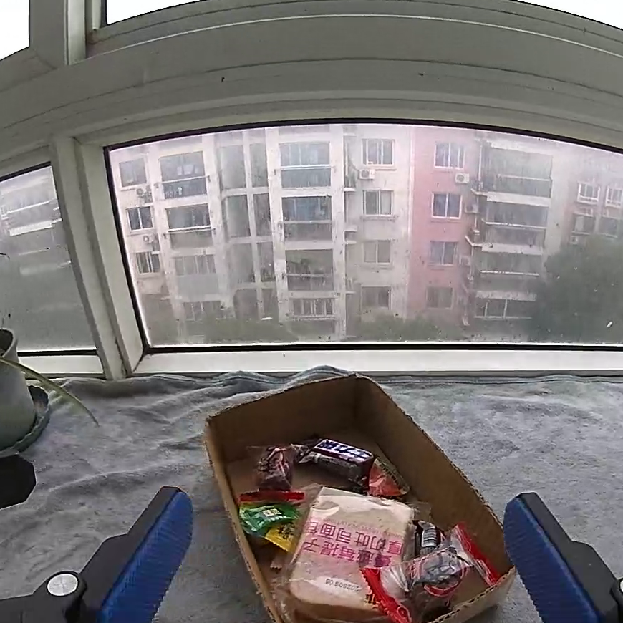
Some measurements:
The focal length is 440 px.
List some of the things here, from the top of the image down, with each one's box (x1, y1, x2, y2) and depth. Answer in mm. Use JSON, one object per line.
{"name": "dark purple snack packet", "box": [298, 439, 375, 488], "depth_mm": 390}
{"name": "red candy wrapper", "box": [367, 458, 407, 498], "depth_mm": 371}
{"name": "green snack packet", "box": [239, 503, 299, 537], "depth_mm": 332}

